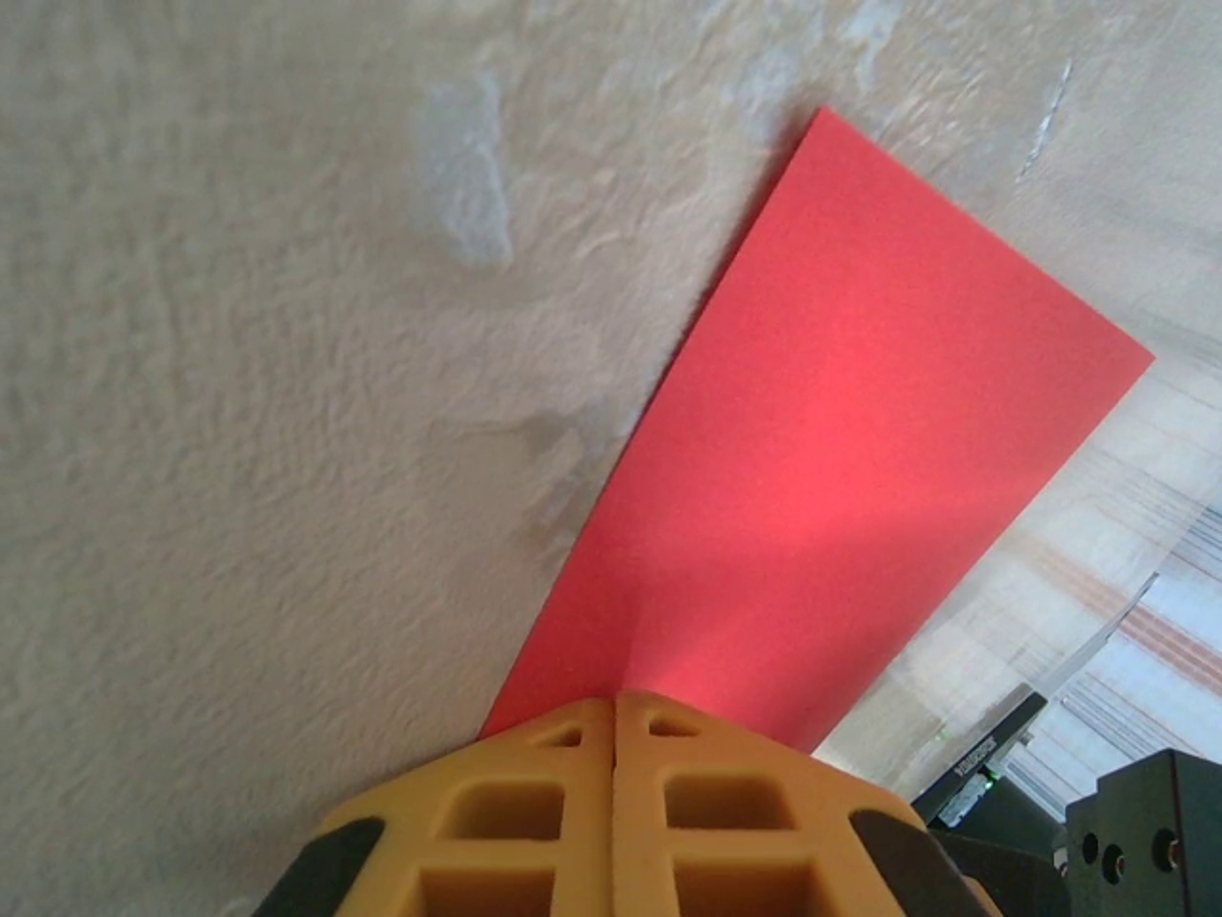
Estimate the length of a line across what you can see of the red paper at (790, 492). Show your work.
Real size ≈ 6.5 cm
Edges: (643, 688), (987, 233)
Size in the image = √((987 − 643)² + (688 − 233)²) = 570 px
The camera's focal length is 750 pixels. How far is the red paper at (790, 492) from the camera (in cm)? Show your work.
Depth = focal length × real size ÷ size in the image = 750 × 6.5 ÷ 570 = 8.6 cm
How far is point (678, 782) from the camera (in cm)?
7.1
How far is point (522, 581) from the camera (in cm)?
6.8
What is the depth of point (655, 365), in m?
0.063
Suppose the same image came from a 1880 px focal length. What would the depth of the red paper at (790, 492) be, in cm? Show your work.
Depth = focal length × real size ÷ size in the image = 1880 × 6.5 ÷ 570 = 21.4 cm
